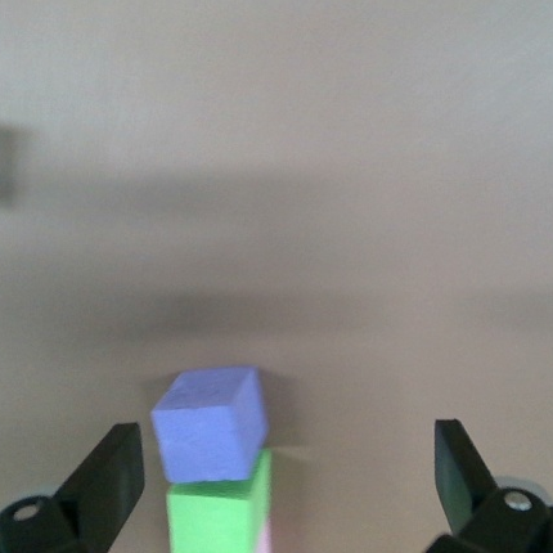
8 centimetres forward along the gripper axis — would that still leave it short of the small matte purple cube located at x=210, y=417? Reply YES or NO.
YES
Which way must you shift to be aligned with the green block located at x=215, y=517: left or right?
From what I can see, left.
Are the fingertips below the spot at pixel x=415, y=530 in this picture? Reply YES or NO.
NO.
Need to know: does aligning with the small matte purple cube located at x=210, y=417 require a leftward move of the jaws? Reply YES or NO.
YES
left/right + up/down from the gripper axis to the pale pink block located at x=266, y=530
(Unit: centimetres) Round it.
To line the gripper up with the pale pink block located at x=266, y=530 in its own frame, it should move 3 centimetres to the left and 21 centimetres down.
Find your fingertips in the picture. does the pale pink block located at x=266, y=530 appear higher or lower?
The pale pink block located at x=266, y=530 is lower in the picture.
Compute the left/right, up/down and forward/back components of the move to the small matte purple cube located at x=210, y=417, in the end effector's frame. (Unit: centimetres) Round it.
Move the gripper 6 centimetres to the left, 7 centimetres down and 16 centimetres forward.
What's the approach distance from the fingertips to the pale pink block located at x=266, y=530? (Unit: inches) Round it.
9 inches along the approach axis.
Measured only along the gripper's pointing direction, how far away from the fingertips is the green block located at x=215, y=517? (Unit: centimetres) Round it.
Around 17 centimetres to go.
